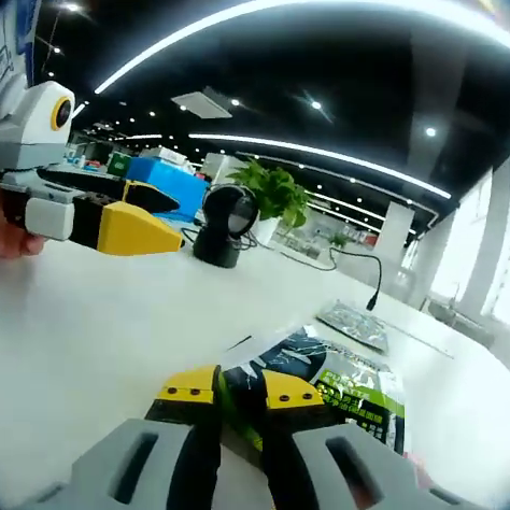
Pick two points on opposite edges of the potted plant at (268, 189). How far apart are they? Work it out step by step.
Actual size ≈ 27.1 cm
Opposite edges: (253, 160), (286, 224)
Size in the image = √((286 - 253)² + (224 - 160)²) = 72 px
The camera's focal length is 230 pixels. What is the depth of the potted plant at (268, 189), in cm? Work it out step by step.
Depth = focal length · actual size / size in the image = 230 · 27.1 / 72 = 86.6 cm
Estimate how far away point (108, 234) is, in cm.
10.3
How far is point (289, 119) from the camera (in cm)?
337.0
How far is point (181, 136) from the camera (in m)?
5.095
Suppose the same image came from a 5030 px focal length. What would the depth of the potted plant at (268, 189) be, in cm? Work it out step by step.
Depth = focal length · actual size / size in the image = 5030 · 27.1 / 72 = 1893.2 cm
